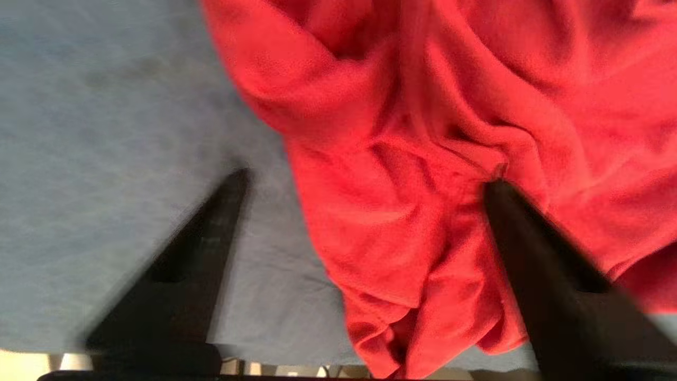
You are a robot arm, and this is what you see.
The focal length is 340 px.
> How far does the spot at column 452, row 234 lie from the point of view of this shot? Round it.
Roughly 13 cm
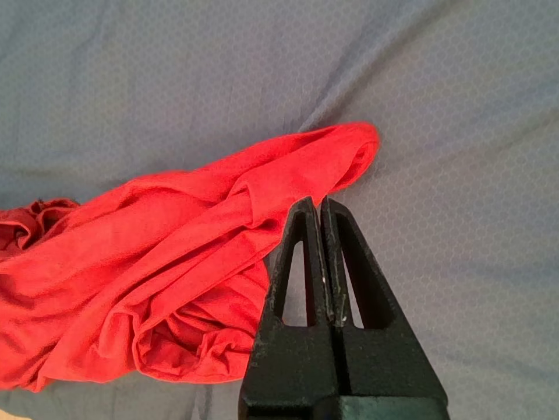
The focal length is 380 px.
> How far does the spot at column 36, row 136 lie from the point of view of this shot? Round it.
Roughly 38 cm
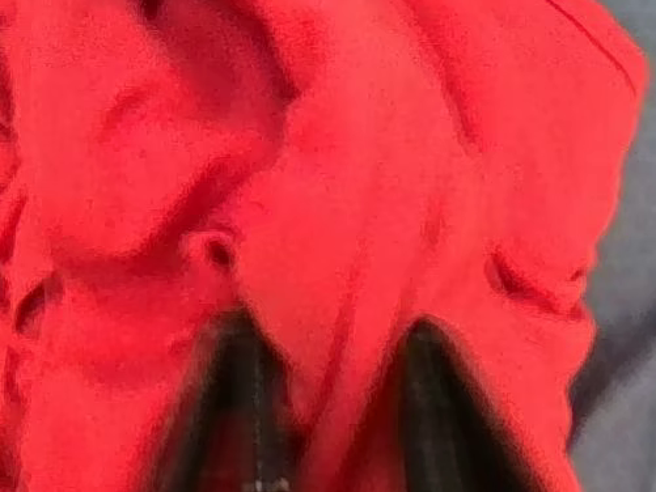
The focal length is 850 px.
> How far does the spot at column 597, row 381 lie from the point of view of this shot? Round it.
Roughly 26 cm
